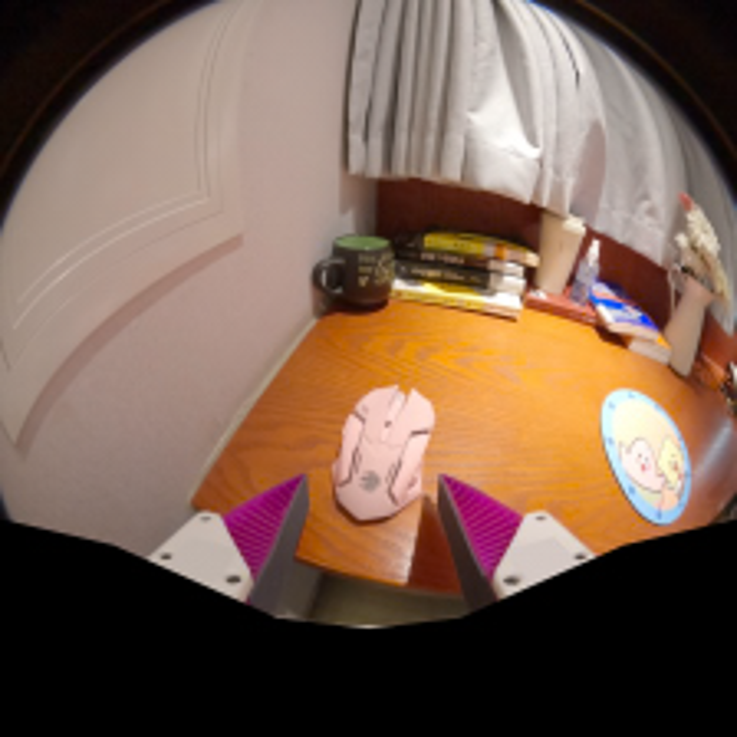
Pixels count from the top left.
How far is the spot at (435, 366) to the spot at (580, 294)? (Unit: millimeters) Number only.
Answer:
353
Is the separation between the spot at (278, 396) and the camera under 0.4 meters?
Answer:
Yes
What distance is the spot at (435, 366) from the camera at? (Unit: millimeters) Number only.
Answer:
325
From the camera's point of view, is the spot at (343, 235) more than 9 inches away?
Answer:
Yes
